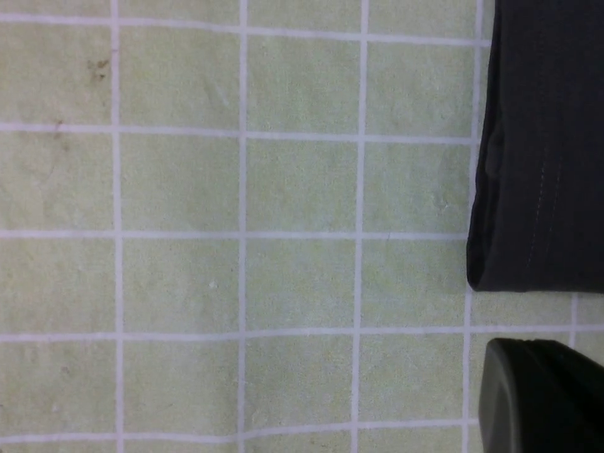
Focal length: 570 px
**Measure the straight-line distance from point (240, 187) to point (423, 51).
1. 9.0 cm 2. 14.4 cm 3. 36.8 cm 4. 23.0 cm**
1. 9.0 cm

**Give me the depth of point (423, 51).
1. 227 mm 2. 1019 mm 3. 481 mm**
1. 227 mm

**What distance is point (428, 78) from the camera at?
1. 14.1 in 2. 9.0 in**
2. 9.0 in

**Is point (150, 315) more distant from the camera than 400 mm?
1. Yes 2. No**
2. No

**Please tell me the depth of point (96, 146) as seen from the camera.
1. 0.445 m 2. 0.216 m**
2. 0.216 m

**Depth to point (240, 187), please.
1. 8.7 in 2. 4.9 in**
1. 8.7 in

